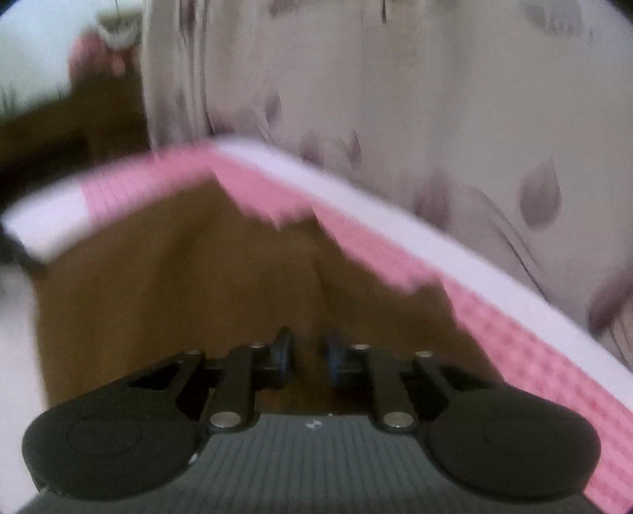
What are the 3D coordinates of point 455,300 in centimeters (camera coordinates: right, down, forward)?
(14.7, 3.7, 27.6)

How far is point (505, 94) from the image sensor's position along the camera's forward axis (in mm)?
227

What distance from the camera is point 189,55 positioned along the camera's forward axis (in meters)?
0.543

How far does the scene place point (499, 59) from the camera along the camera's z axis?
8.22 inches

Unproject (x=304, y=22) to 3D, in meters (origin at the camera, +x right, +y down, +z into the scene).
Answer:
(-0.013, -0.409, 0.374)

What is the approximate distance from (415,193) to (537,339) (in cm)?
24.5

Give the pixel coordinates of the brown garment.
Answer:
[198,285]

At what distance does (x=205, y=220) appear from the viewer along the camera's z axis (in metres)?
0.255

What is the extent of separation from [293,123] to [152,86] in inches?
26.97

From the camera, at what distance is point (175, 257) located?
215 millimetres

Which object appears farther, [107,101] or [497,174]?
[107,101]

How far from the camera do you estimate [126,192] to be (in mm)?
416

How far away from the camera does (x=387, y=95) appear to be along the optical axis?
1.106 feet

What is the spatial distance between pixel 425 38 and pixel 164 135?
3.142ft

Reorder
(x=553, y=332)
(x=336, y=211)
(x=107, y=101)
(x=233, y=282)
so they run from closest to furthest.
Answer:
(x=233, y=282)
(x=553, y=332)
(x=336, y=211)
(x=107, y=101)

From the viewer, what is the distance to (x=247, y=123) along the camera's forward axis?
60.9cm

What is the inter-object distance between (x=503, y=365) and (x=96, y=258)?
1.205 ft

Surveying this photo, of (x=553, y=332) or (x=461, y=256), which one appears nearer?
(x=553, y=332)
